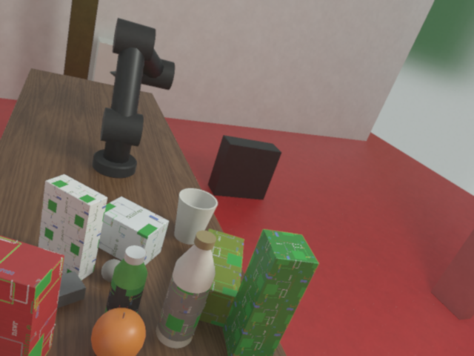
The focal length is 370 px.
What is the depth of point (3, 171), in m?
0.860
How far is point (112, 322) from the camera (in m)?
0.509
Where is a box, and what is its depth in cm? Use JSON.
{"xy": [72, 223], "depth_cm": 59.9}
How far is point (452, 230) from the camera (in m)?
3.307
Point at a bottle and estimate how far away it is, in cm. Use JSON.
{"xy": [187, 292], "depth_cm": 53.5}
